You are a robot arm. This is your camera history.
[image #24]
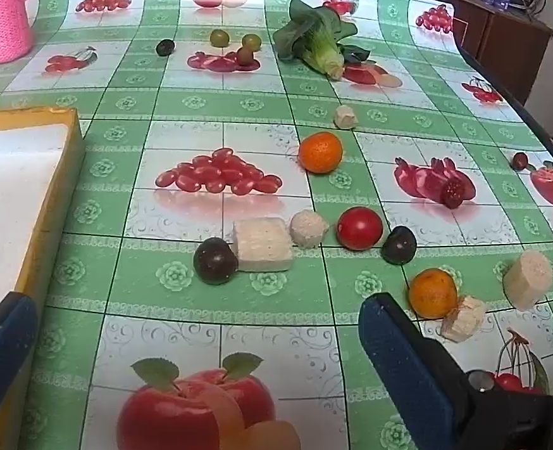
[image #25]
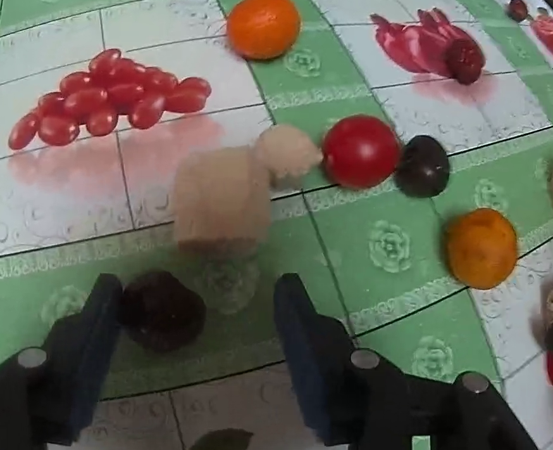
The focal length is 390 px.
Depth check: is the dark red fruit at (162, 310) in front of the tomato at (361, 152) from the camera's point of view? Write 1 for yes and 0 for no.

1

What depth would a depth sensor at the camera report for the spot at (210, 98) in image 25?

Its depth is about 16.8 cm.

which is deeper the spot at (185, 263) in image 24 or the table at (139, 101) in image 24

The table at (139, 101) in image 24 is the more distant one.

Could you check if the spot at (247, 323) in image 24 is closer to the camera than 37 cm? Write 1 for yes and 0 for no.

1

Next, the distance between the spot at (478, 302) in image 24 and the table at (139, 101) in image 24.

34.4 cm

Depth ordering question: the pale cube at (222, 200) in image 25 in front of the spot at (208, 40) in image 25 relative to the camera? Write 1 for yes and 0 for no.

1

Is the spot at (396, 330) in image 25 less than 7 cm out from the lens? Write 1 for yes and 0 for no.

0

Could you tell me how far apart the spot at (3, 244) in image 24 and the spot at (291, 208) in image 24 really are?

It comes to 21.0 cm.

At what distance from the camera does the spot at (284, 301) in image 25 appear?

Approximately 10.9 cm.

